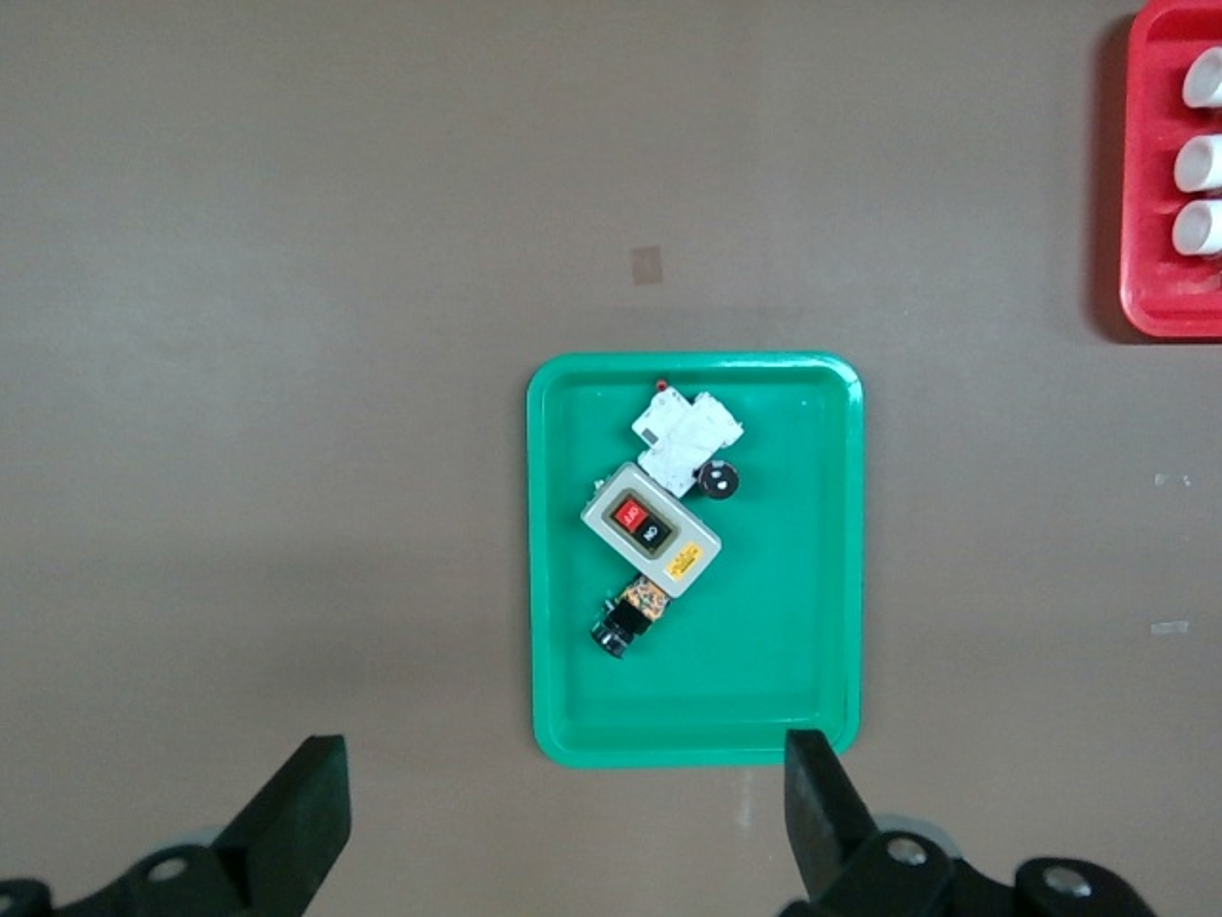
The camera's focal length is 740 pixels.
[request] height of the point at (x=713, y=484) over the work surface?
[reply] 4.8 centimeters
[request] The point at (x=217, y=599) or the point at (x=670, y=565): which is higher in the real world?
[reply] The point at (x=670, y=565)
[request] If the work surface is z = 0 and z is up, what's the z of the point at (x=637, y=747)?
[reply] 2.4 centimeters
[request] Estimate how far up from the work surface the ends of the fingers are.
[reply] 44.4 centimeters
